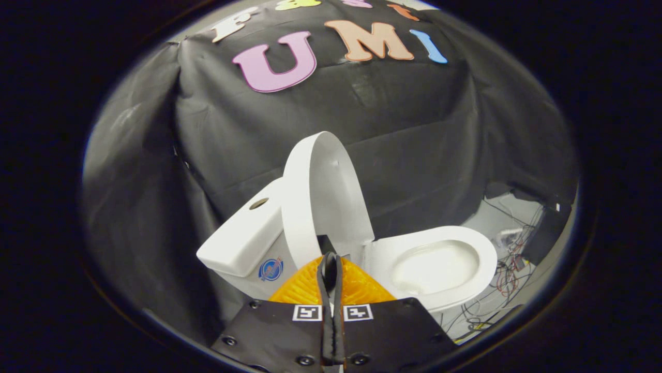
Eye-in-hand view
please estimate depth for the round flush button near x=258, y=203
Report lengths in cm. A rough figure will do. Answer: 33 centimetres
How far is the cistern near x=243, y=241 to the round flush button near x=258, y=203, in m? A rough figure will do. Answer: 0.15 metres
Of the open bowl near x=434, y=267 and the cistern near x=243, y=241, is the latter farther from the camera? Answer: no
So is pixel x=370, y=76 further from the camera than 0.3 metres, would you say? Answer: yes
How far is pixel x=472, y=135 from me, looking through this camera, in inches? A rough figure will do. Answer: 26 inches
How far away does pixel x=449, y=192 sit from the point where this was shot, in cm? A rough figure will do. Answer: 76 centimetres
